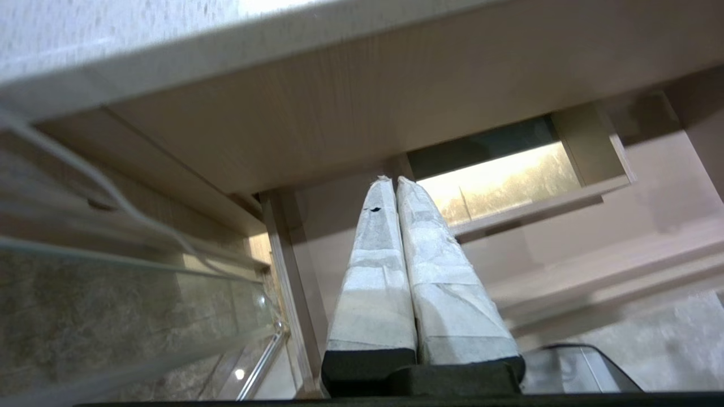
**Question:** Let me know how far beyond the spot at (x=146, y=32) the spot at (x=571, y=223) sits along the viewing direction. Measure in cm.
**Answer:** 55.0 centimeters.

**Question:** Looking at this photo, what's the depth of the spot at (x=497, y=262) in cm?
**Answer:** 76.2 centimeters.

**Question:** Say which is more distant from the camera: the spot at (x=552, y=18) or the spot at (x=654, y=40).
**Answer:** The spot at (x=654, y=40).

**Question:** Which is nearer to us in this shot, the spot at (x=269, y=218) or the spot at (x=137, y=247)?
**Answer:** The spot at (x=137, y=247).

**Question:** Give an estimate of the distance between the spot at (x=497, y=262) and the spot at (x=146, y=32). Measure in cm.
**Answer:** 71.5 centimeters.

